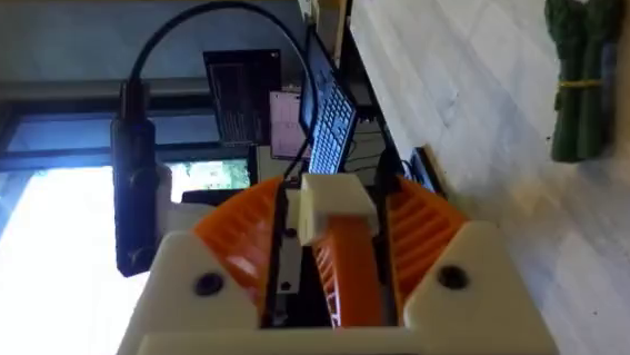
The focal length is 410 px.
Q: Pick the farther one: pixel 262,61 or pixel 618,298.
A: The more distant is pixel 262,61.
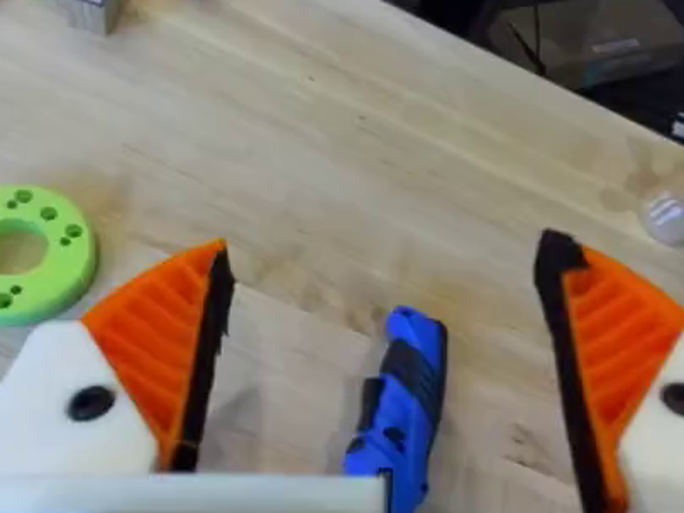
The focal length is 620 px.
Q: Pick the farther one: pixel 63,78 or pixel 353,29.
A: The more distant is pixel 353,29.
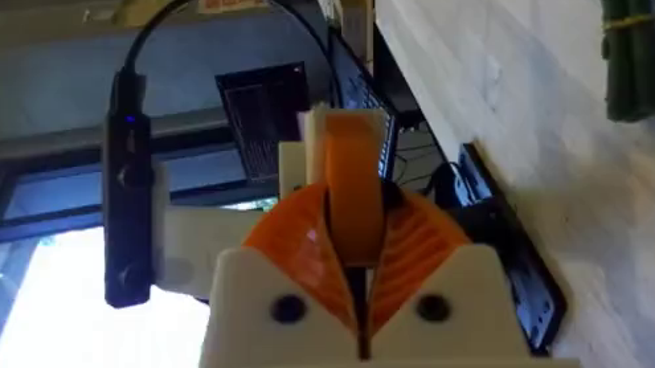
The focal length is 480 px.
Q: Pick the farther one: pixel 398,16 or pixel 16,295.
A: The more distant is pixel 16,295.
